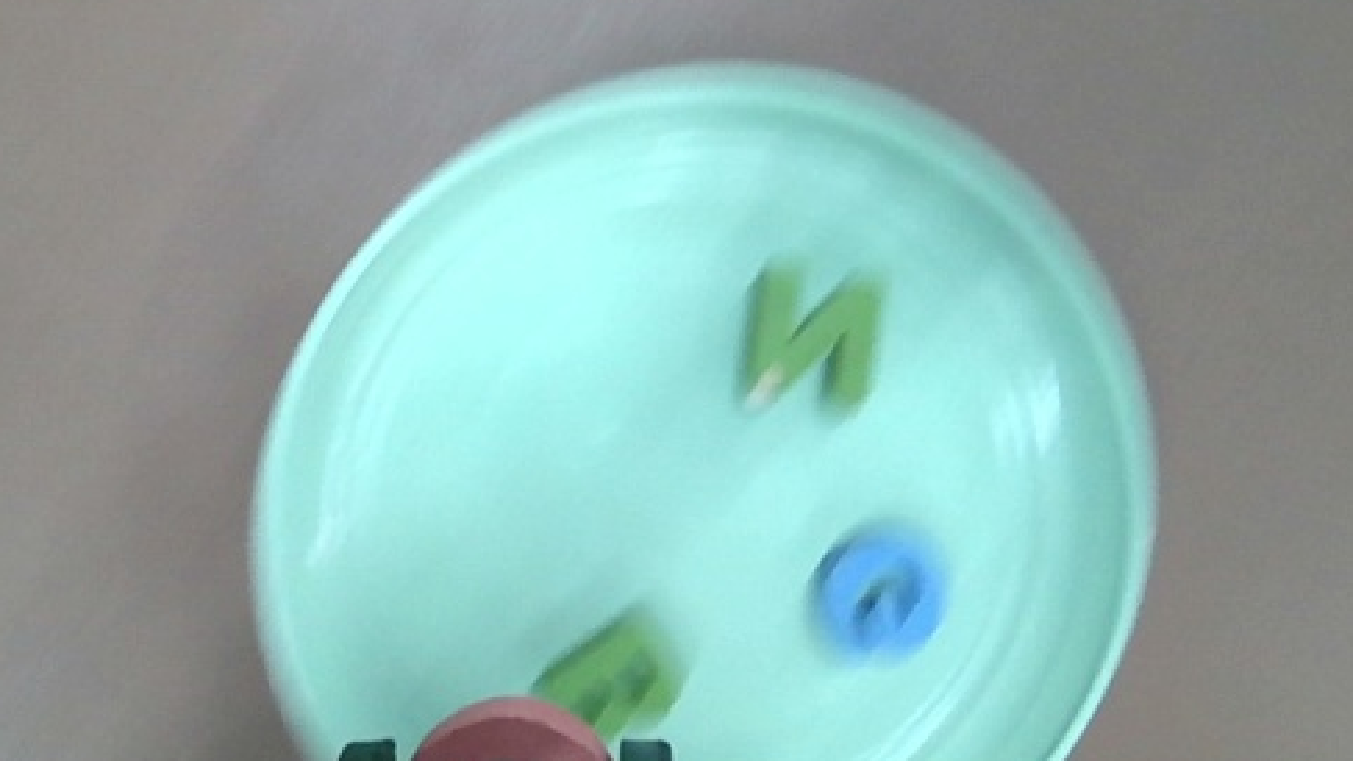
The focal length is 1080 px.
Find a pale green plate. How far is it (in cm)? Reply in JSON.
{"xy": [518, 434], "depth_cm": 25.2}
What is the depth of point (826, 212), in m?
0.25
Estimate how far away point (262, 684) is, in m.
0.26
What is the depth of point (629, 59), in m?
0.24
